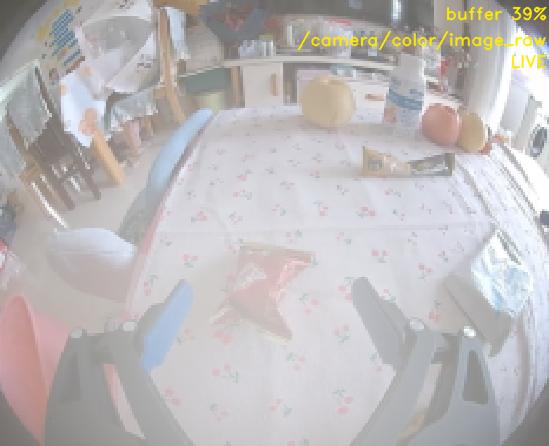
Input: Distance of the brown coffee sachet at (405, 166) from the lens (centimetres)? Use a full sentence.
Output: From where the picture was taken, the brown coffee sachet at (405, 166) is about 19.7 cm away.
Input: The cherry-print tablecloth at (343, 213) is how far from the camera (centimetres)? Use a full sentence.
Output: From where the picture was taken, the cherry-print tablecloth at (343, 213) is about 17.7 cm away.
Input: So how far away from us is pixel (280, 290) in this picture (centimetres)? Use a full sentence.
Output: The estimated depth of pixel (280, 290) from the camera is 11.5 cm.
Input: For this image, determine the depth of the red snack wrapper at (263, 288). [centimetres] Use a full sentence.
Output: The image puts the red snack wrapper at (263, 288) at a depth of 10.8 cm.
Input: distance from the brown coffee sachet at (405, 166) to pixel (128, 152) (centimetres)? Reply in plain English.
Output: Straight-line distance, the brown coffee sachet at (405, 166) to pixel (128, 152): 163.7 cm.
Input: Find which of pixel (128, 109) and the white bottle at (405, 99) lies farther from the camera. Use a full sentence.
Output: Out of pixel (128, 109) and the white bottle at (405, 99), the one further from the camera is pixel (128, 109).
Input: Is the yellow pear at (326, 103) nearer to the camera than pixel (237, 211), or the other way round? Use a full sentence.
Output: Weighing pixel (237, 211) against the yellow pear at (326, 103) for camera distance, the nearer is pixel (237, 211).
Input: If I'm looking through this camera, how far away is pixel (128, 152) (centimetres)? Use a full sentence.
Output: The image puts pixel (128, 152) at a depth of 121.4 cm.
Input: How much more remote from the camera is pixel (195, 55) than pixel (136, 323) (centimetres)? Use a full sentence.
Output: The difference in camera distance, pixel (195, 55) minus pixel (136, 323), is 88.5 cm.
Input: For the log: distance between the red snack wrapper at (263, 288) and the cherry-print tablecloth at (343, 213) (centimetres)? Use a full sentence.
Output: From the red snack wrapper at (263, 288) to the cherry-print tablecloth at (343, 213) it is 10.7 cm.
